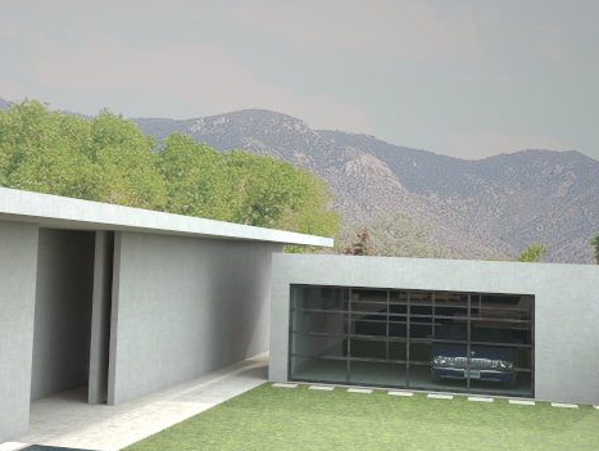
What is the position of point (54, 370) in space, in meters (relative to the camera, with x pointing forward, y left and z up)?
(20.70, 4.48, -2.66)

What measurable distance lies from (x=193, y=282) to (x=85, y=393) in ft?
14.2

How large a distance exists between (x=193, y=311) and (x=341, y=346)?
3309mm

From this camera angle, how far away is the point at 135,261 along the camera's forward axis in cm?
2046

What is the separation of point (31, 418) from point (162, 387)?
16.8ft

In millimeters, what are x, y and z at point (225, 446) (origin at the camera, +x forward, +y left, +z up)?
(16054, 1052, -3049)

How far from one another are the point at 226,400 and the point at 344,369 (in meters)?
4.43

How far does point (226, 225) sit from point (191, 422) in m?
4.12

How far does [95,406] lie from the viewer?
760 inches

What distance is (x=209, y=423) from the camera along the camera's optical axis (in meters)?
18.2

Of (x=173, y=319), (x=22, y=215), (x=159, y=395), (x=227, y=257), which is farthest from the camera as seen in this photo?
(x=227, y=257)

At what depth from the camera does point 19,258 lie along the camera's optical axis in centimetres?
1536

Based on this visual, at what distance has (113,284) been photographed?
64.4ft

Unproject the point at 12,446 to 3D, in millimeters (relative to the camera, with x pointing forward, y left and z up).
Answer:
(11489, 2914, -2239)

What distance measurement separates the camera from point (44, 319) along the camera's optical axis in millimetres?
20110

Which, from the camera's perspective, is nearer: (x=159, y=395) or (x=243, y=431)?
(x=243, y=431)

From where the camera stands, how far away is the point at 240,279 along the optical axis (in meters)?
29.1

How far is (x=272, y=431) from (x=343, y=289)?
768 centimetres

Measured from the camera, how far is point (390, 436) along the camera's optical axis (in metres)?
18.0

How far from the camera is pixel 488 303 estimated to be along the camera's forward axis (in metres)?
24.6

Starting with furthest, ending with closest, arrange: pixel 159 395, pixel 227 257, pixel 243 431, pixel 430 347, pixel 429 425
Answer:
pixel 227 257, pixel 430 347, pixel 159 395, pixel 429 425, pixel 243 431

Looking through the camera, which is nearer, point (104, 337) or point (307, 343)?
point (104, 337)

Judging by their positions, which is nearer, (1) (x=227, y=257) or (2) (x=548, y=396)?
(2) (x=548, y=396)
